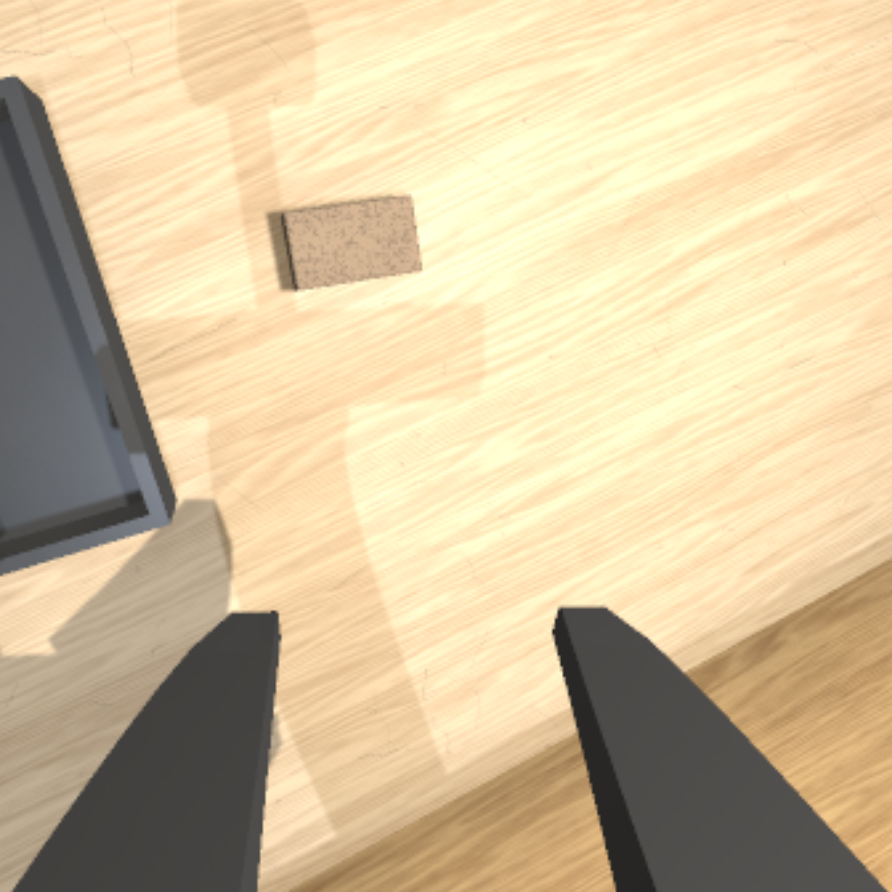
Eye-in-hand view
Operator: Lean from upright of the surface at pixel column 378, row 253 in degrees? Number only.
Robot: 90
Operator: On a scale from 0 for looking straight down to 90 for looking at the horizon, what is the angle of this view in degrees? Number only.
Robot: 22
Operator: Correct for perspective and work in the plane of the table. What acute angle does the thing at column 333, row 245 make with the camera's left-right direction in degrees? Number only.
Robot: 8
